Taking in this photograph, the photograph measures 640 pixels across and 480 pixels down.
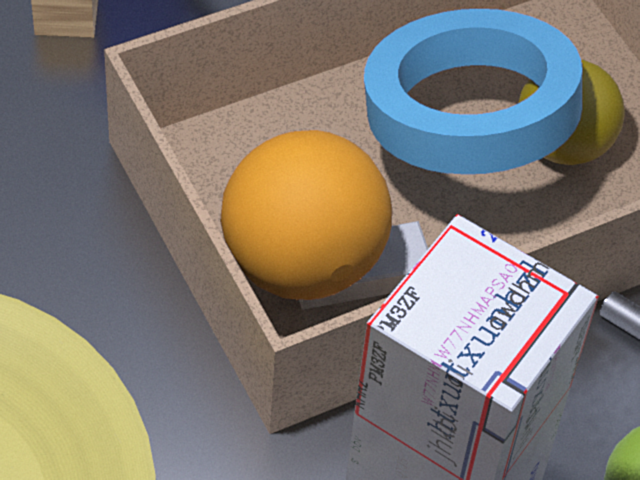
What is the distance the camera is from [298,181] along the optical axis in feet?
2.961

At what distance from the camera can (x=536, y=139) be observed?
0.949m

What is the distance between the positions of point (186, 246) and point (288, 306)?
0.062 metres

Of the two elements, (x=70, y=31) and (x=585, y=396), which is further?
(x=70, y=31)

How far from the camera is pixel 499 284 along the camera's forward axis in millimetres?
760

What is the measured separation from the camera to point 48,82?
1063 mm

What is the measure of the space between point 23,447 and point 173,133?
0.207 m

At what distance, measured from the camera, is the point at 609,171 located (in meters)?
1.044

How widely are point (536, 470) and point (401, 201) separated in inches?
8.55

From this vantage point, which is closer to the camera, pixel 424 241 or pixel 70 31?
pixel 424 241

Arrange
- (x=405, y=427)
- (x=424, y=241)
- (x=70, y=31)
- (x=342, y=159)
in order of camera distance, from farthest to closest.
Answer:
(x=70, y=31) > (x=424, y=241) > (x=342, y=159) > (x=405, y=427)

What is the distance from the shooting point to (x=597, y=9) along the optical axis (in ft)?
3.654

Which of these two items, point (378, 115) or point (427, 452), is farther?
point (378, 115)

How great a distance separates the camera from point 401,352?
2.448 ft

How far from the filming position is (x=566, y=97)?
0.955 m

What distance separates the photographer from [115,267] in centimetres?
99.4

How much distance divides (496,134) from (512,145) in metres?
0.012

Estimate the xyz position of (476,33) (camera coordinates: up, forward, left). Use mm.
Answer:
(108, 1011, -82)

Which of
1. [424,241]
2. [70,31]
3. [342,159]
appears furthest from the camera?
[70,31]

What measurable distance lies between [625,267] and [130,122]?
0.263 meters

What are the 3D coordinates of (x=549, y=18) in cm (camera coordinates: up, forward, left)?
(12.7, 110.8, -13.2)

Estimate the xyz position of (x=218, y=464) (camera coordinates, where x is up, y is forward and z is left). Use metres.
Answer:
(-0.108, 0.930, 0.049)
